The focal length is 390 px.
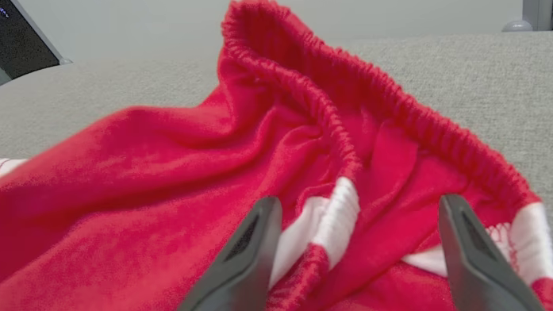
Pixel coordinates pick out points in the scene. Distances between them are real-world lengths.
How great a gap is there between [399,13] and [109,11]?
55.0cm

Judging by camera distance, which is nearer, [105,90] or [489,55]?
[489,55]

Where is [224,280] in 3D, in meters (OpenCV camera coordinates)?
(-0.010, 0.025, 0.079)

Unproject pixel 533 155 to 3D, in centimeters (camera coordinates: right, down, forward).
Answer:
(9.7, 0.0, 13.4)

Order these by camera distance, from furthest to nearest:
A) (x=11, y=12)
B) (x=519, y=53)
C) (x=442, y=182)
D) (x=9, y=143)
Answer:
(x=11, y=12) → (x=9, y=143) → (x=519, y=53) → (x=442, y=182)

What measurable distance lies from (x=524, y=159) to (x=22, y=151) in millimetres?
340

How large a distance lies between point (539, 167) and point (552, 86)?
60 millimetres

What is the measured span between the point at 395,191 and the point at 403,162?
0.014 m

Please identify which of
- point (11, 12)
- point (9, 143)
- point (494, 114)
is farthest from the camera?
point (11, 12)

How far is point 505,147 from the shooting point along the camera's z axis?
14.2cm

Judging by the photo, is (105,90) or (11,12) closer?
(105,90)

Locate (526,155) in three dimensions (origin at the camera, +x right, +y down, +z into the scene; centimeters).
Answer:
(9.5, -0.1, 13.6)

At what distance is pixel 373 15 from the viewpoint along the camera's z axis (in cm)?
53.6

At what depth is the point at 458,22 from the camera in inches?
19.00

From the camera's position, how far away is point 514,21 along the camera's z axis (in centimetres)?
44.5

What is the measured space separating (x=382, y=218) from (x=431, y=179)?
0.080 ft

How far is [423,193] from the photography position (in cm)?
13.1

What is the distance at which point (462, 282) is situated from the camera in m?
0.077

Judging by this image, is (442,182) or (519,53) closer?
(442,182)

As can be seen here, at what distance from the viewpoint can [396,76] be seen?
8.58 inches

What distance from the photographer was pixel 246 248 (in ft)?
0.294

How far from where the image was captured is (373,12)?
53.5 centimetres

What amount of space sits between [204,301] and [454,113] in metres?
0.142
